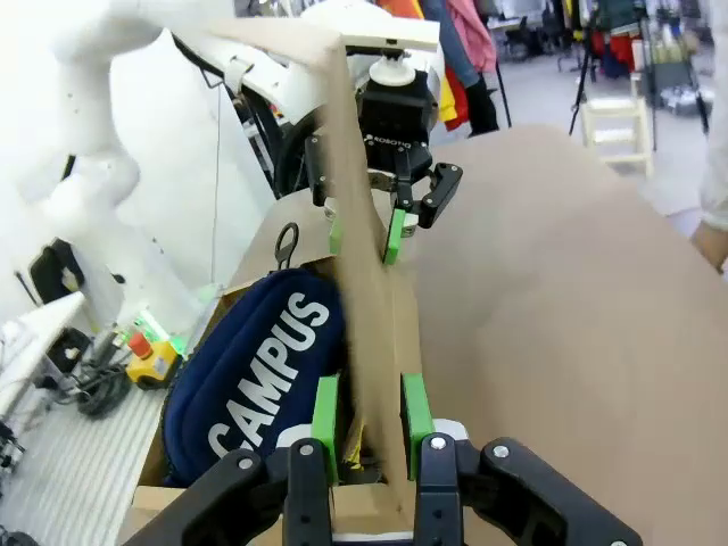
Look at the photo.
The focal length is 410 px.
hey which is further back, the spot at (443,347) or the blue pouch located at (256,369)
the spot at (443,347)
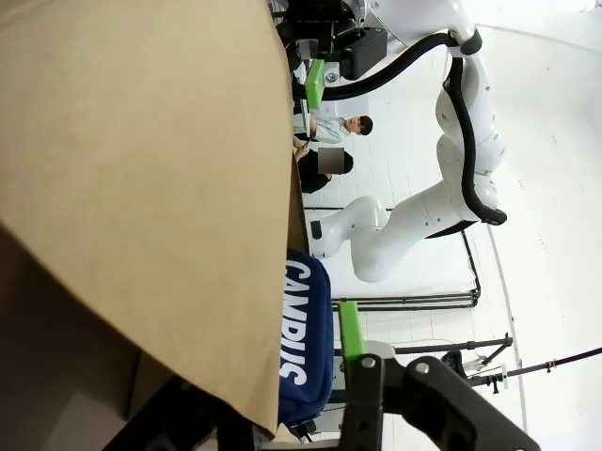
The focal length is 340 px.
hey which is further back, the spot at (567,313) or the spot at (362,170)
the spot at (362,170)
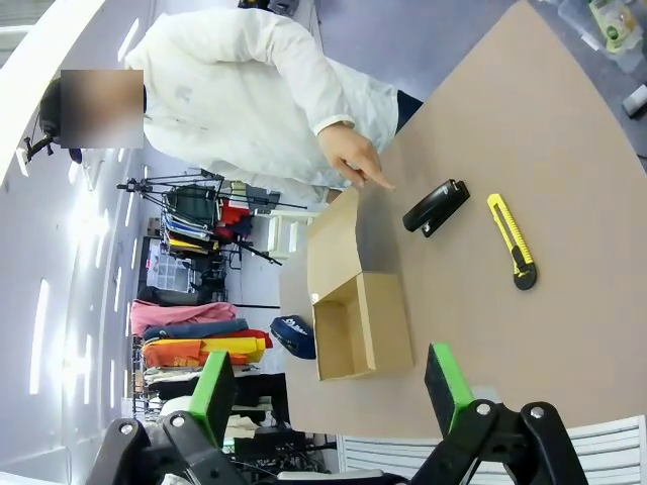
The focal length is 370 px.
hey which is further back, the box located at (389,323) or the spot at (511,450)
the box located at (389,323)
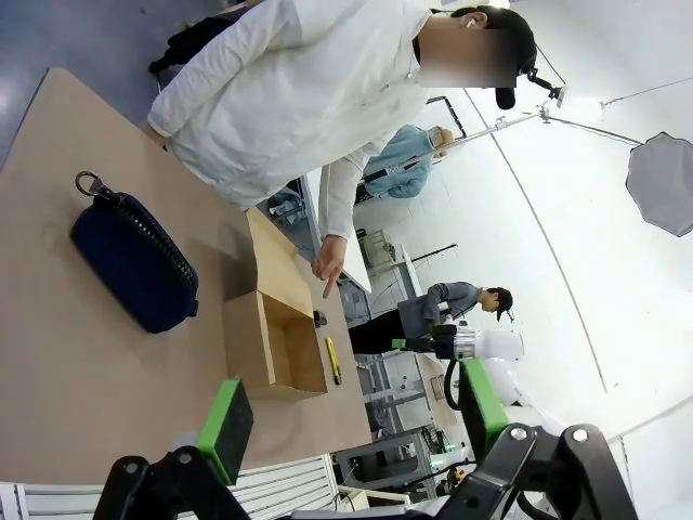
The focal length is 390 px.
hey which is further back, the spot at (458,233) or the black zipper located at (131,261)
the spot at (458,233)
